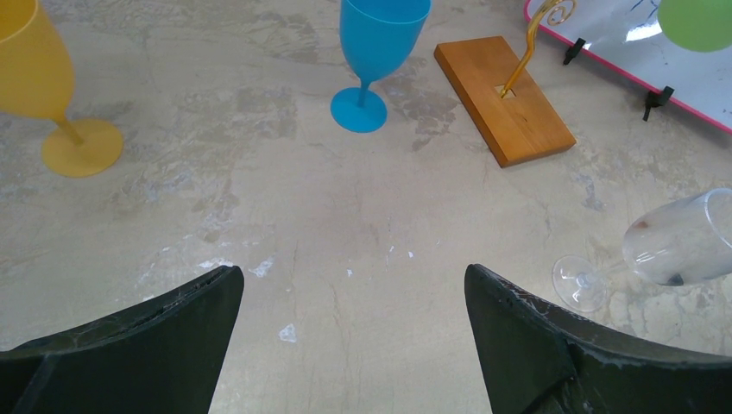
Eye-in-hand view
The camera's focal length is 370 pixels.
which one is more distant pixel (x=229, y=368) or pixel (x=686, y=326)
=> pixel (x=686, y=326)
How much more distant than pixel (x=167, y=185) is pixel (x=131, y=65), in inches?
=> 2.4 inches
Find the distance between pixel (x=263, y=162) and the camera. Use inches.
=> 16.7 inches
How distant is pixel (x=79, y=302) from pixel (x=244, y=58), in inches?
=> 13.4 inches
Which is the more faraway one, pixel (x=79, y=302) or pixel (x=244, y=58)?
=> pixel (x=244, y=58)
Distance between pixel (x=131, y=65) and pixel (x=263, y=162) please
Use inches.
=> 8.4 inches
